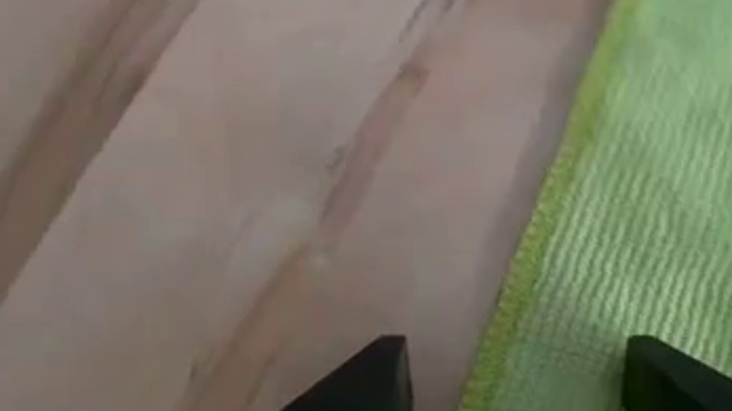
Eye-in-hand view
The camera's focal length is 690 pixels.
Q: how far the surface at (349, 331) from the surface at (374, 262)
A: 1.2 centimetres
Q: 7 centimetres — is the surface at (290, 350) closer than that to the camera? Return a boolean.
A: false
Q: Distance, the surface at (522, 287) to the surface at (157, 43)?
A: 7.5 centimetres
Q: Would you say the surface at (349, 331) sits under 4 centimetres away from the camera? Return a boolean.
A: false
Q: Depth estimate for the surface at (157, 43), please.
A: 12.5 centimetres
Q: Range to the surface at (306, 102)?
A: 12.1 centimetres
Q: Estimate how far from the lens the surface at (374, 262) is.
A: 11.3 centimetres
